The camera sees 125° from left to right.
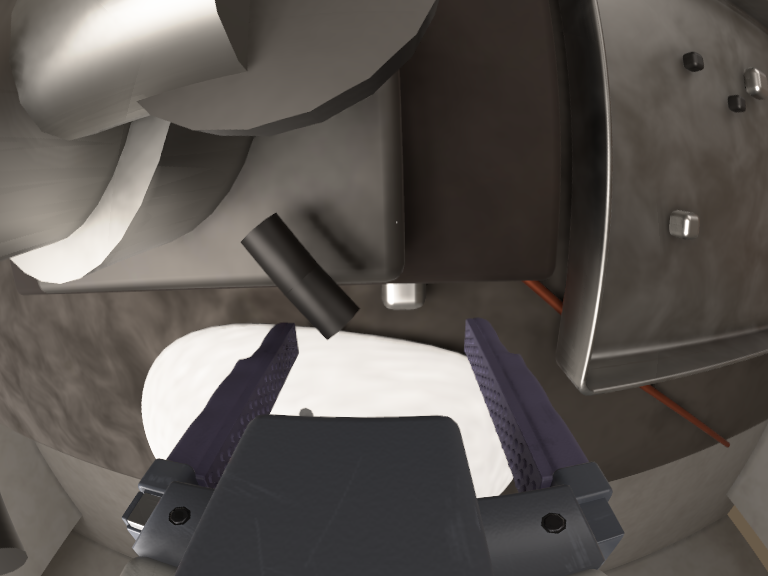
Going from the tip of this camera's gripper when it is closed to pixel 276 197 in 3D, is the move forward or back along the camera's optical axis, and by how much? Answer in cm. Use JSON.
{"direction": "back", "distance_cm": 4.2}

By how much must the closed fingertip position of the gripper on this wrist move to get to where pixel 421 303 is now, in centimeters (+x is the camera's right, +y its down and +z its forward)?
(2.5, -1.4, 4.7)

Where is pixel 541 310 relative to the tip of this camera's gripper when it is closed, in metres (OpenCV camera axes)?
(0.113, -0.007, 0.066)

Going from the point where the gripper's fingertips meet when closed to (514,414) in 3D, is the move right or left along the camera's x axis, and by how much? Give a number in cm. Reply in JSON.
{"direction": "right", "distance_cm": 4.0}

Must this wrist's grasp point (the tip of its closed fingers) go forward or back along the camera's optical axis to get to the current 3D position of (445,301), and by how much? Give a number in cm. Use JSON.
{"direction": "forward", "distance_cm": 6.5}

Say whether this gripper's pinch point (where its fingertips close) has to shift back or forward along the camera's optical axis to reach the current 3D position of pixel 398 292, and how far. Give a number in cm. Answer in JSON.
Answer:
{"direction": "forward", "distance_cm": 4.3}

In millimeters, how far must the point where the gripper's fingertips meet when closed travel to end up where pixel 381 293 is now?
54

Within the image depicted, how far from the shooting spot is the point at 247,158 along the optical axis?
0.396 feet

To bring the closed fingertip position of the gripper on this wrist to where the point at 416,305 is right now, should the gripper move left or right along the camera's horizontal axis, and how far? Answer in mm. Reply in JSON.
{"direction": "right", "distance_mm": 21}

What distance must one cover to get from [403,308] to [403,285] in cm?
1.6

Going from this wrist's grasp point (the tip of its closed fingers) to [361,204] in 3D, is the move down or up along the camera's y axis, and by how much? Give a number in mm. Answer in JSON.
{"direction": "up", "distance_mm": 54}

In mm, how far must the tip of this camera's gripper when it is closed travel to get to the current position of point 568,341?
131

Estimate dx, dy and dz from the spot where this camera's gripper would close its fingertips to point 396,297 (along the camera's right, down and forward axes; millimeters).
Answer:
(9, -18, 44)

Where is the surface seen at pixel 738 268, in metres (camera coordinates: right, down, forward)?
(0.328, -0.018, 0.208)

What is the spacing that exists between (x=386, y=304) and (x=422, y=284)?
0.082ft

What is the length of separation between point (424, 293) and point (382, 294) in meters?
0.03

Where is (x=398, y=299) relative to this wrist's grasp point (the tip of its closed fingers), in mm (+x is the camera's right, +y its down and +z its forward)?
(10, -16, 44)

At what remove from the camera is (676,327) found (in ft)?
0.74

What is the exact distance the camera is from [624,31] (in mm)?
160

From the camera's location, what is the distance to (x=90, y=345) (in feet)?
0.83
